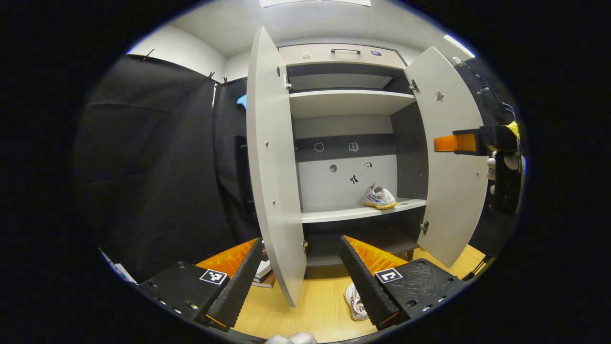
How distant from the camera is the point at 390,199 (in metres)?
0.414

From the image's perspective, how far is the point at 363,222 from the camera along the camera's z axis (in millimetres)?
679

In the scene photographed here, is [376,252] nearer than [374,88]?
Yes

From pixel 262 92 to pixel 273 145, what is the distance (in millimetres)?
100

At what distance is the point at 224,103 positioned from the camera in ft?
2.926

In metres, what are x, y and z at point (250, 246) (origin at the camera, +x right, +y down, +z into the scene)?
(-0.052, 0.079, 0.123)

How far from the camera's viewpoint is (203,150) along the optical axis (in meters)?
0.776

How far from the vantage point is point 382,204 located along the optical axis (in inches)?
16.95

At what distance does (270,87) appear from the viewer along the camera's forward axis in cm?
24.0

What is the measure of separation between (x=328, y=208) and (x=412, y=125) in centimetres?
55.1

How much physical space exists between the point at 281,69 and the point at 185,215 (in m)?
0.899

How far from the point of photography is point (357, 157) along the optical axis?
657 millimetres

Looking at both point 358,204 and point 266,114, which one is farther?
point 358,204

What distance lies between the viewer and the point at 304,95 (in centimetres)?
42.7

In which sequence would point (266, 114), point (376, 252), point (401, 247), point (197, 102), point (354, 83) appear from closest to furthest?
point (376, 252) < point (266, 114) < point (401, 247) < point (354, 83) < point (197, 102)

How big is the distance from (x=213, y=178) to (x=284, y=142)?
740 millimetres

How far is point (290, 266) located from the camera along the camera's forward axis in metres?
0.253

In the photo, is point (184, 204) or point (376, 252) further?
point (184, 204)

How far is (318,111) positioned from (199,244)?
103.5 cm

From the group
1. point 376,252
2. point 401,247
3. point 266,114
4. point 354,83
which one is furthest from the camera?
point 354,83

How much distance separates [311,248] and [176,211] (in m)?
0.725

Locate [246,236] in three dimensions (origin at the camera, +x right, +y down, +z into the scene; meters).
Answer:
(-0.411, 0.501, 0.937)

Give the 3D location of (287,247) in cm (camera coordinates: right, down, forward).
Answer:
(-3.3, 15.5, 25.2)
